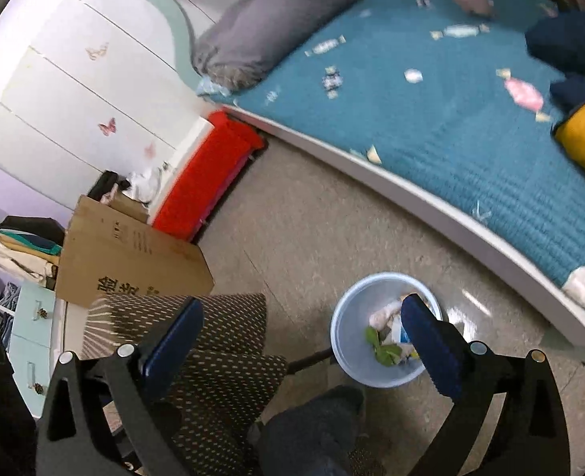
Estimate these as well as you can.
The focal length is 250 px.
Q: Work out how far the surface at (471,314) is from the camera's viewpoint. In cm, please.
A: 54.2 centimeters
Q: Could you estimate how far the surface at (235,360) is from the camera, in cm?
A: 29.2 centimeters
Q: Find the distance between the surface at (503,325) and the surface at (471,314). In cm, please.
A: 11.3 centimeters
Q: For this image, determine the depth of the surface at (125,307). In cm, please.
A: 27.0 centimeters
Q: whats closer to the camera the surface at (503,325) or the surface at (188,59)
A: The surface at (503,325)
Q: What's the distance from my viewpoint to the surface at (374,283), in cm?
A: 53.0 centimeters
